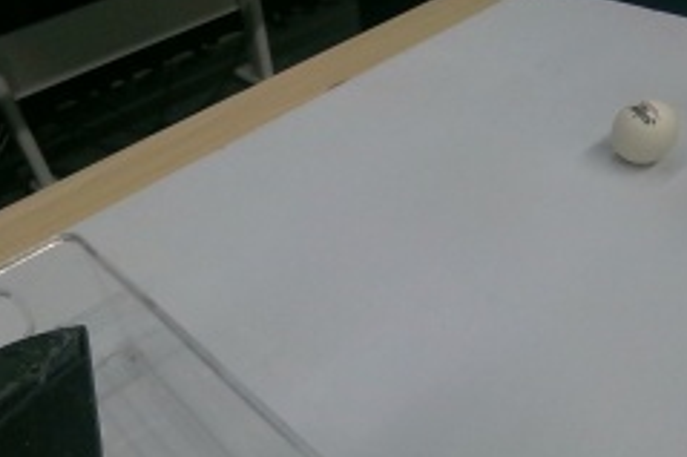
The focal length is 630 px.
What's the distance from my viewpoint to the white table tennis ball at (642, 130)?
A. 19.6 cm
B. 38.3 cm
B. 38.3 cm
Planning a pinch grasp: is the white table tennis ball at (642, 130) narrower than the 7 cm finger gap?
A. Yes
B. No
A. Yes
